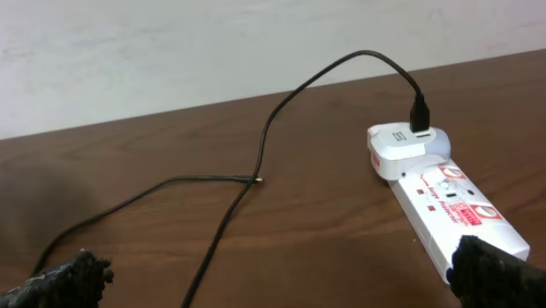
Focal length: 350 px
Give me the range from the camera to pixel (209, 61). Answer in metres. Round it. 0.57m
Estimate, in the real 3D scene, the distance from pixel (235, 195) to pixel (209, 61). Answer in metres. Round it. 0.27m
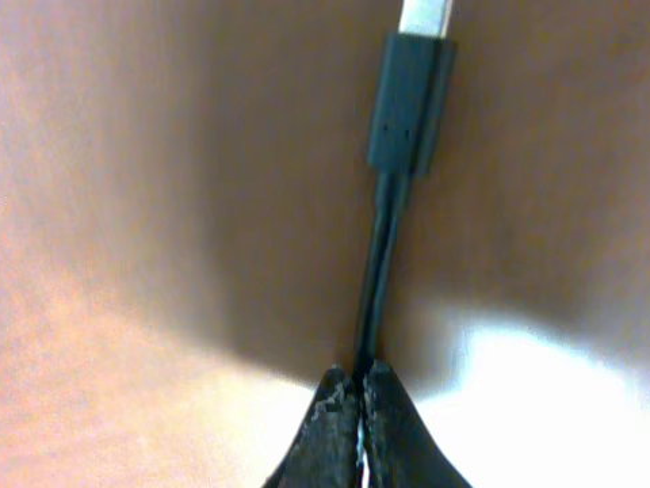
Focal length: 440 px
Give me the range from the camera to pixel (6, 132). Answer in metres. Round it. 0.10m
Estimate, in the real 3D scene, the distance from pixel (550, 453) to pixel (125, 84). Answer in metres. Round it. 0.12m
